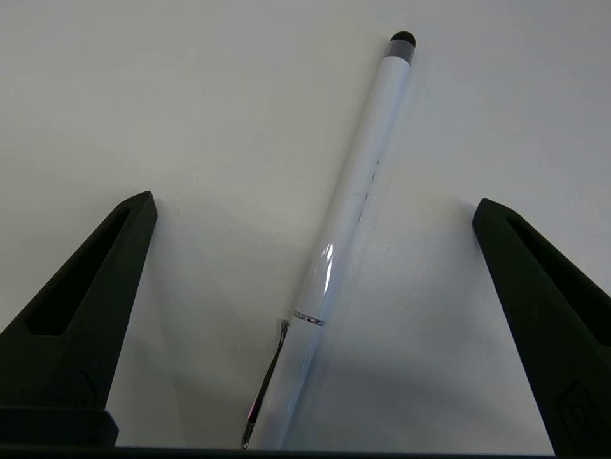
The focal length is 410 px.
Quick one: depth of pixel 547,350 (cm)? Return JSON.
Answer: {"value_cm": 9.3}
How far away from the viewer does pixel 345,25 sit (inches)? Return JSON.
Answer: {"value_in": 5.4}
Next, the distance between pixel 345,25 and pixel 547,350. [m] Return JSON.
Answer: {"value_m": 0.112}
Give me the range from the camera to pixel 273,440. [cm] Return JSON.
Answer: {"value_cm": 12.1}
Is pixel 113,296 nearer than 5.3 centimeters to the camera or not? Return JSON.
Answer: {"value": false}
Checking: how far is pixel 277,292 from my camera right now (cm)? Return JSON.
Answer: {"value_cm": 12.9}
